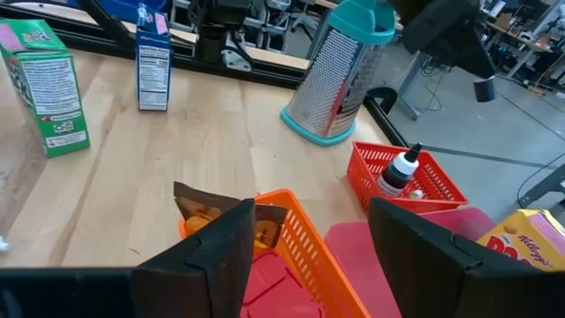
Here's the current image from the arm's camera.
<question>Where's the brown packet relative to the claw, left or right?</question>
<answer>Left.</answer>
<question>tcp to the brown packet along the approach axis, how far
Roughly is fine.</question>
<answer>8 cm.</answer>
